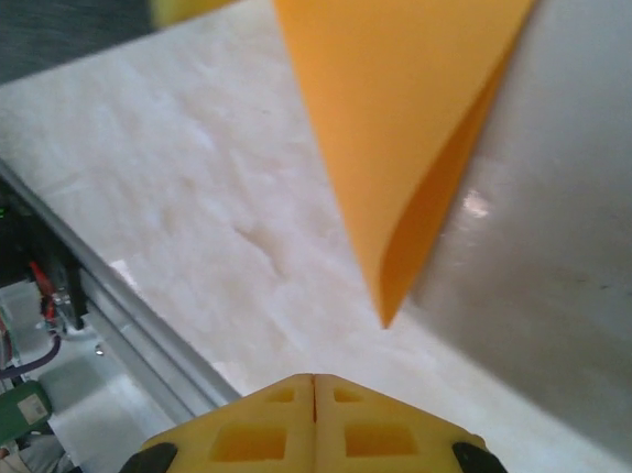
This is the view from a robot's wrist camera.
Let me know the depth of point (296,100). Tell me briefly.

Roughly 11.0 centimeters from the viewpoint.

Tell me how far into the scene point (516,345) sits, measured from the camera. Tell me briefly.

About 9.1 centimeters from the camera.

What depth would a depth sensor at the camera report for point (414,329)? Answer in a sentence.

Point (414,329) sits about 10.9 centimeters away.

Could you estimate how far point (380,231) is from the camera? Tell me briefly.

Approximately 10.4 centimeters.

